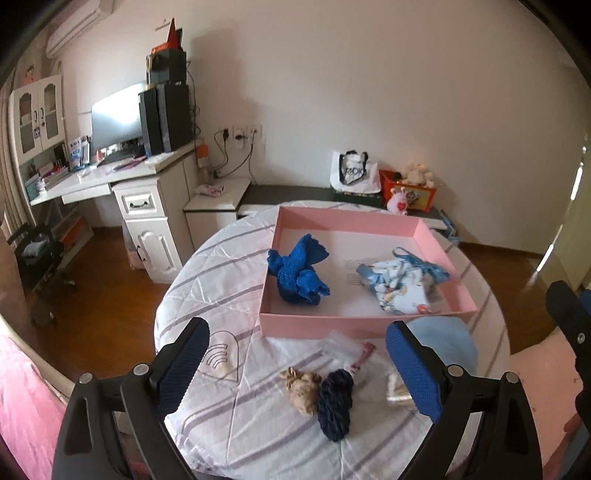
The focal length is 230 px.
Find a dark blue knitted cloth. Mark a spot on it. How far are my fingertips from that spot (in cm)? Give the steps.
Where the fingertips would meet: at (296, 318), depth ~ 13.1 cm
Dark blue knitted cloth: at (297, 271), depth ~ 30.1 cm
Forward = object depth - fingertip depth = 30.1 - 13.1 = 17.0 cm
Right of the fingertips ~ 0.1 cm
Down from the fingertips ~ -1.7 cm
Distance = sqrt(forward**2 + right**2 + down**2) = sqrt(17.0**2 + 0.1**2 + (-1.7)**2) = 17.1 cm
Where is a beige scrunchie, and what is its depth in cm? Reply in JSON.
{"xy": [303, 384], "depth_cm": 20.7}
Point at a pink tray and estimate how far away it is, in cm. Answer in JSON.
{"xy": [355, 327], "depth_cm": 26.2}
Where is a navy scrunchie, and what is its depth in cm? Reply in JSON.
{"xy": [336, 403], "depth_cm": 18.4}
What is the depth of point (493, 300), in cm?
28.9
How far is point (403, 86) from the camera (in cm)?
104.5
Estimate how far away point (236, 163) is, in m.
1.398
